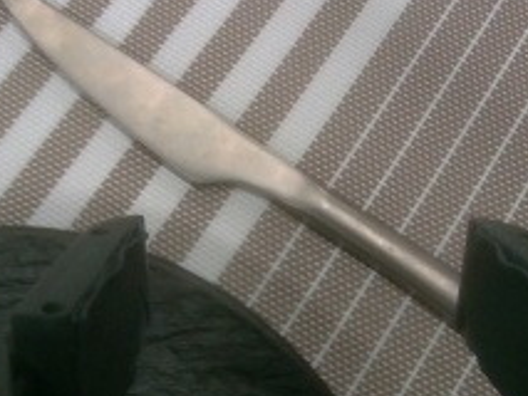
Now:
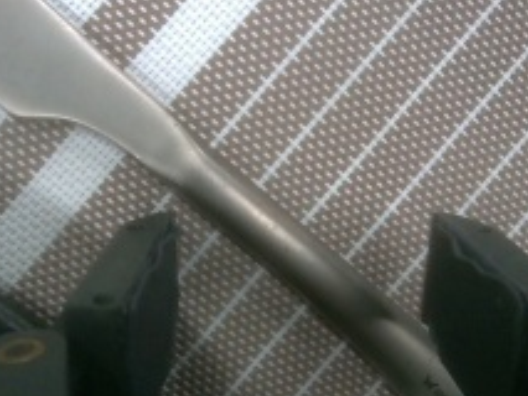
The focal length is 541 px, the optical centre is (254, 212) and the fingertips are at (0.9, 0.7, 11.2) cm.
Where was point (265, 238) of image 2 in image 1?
[372, 247]
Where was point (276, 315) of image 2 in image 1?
[389, 306]
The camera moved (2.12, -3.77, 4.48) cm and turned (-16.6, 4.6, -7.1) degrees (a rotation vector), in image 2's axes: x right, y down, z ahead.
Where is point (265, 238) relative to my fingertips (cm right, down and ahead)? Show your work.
Same point in image 1: (372, 247)
Lens distortion: small
Without the rotation = (372, 247) rotated by (16.6, -4.6, 7.1) degrees = (333, 101)
Parallax in y = 101 − 238 = -137 px
Pixels from centre = 101 − 212 = -111 px
Depth = (focal length × move down − pixels from centre × move ahead) ÷ parallax = (541 × (-3.77) − (-111) × 4.48) ÷ (-137) = (-2039.57 − (-497.28)) ÷ (-137) = -1542.29 ÷ (-137) = 11.3 cm
Right of the camera = (x − centre x) × depth ÷ focal length = (265 − 254) × 11.3 ÷ 541 = 0.2 cm
Down from the camera = (y − centre y) × depth ÷ focal length = (238 − 212) × 11.3 ÷ 541 = 0.5 cm
From the fingertips = (right, down, depth) − fingertips = (0.2, 0.5, 11.3) − (0.9, 0.7, 11.2) = (-0.7, -0.2, 0.1) cm
Between the fingers? yes
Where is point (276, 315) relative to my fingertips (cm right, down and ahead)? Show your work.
Same point in image 1: (389, 306)
Lens distortion: small
Without the rotation = (389, 306) rotated by (16.6, -4.6, 7.1) degrees = (340, 161)
Parallax in y = 161 − 315 = -154 px
Pixels from centre = 161 − 212 = -51 px
Depth = (focal length × move down − pixels from centre × move ahead) ÷ parallax = (541 × (-3.77) − (-51) × 4.48) ÷ (-154) = (-2039.57 − (-228.48)) ÷ (-154) = -1811.09 ÷ (-154) = 11.8 cm
Right of the camera = (x − centre x) × depth ÷ focal length = (276 − 254) × 11.8 ÷ 541 = 0.5 cm
Down from the camera = (y − centre y) × depth ÷ focal length = (315 − 212) × 11.8 ÷ 541 = 2.2 cm
From the fingertips = (right, down, depth) − fingertips = (0.5, 2.2, 11.8) − (0.9, 0.7, 11.2) = (-0.4, 1.5, 0.6) cm
Between the fingers? maybe
